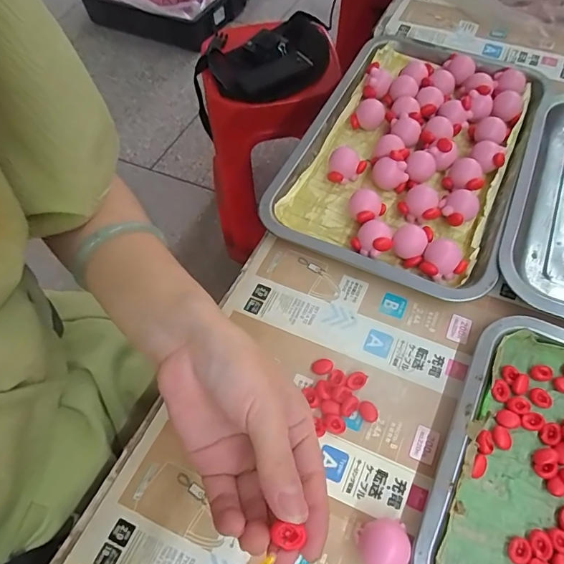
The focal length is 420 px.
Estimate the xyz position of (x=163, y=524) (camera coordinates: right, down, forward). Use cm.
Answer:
(-7.4, 15.6, 27.0)

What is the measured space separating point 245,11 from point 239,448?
2.563 m

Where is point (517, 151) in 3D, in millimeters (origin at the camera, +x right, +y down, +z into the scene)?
(237, -130, 400)

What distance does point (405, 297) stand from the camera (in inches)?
13.31

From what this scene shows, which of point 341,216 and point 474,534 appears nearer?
point 474,534

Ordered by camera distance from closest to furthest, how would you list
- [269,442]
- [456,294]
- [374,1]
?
[269,442] < [456,294] < [374,1]

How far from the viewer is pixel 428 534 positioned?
23.6 centimetres

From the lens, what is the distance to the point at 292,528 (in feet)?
0.603

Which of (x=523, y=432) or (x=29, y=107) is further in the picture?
(x=523, y=432)

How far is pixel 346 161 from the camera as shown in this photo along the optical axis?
39.5 centimetres

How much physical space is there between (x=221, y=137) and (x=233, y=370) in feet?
2.984

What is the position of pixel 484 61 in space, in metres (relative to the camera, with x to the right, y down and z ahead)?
(0.235, -0.254, 0.468)

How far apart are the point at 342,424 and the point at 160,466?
12.6 cm

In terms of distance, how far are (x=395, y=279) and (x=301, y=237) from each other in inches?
3.43

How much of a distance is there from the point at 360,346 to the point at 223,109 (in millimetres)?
773

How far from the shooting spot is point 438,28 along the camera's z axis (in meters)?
0.498

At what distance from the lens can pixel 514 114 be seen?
415 millimetres

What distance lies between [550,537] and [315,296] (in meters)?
0.227

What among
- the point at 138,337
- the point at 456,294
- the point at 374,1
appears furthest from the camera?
the point at 374,1

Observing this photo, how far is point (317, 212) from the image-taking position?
39.0 centimetres

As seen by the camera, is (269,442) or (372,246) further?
(372,246)

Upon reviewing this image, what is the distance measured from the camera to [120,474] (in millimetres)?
289

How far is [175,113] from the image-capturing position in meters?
1.789
